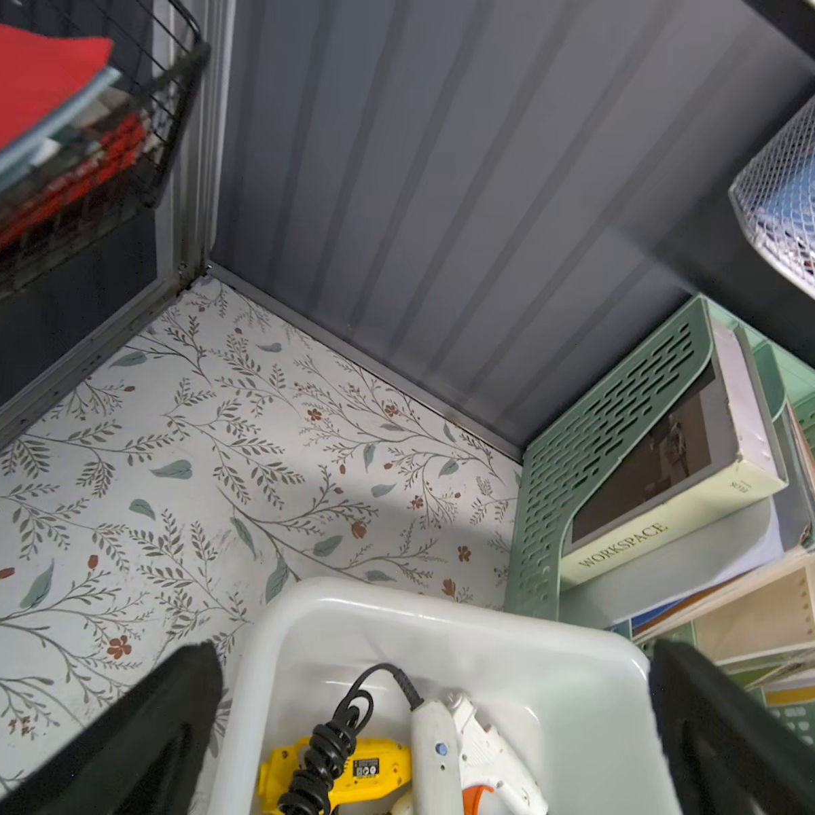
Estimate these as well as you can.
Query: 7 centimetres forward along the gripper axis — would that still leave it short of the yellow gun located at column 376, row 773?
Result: Yes
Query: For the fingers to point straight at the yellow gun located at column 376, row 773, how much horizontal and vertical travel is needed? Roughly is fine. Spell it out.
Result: Four centimetres to the left, then twenty-eight centimetres down
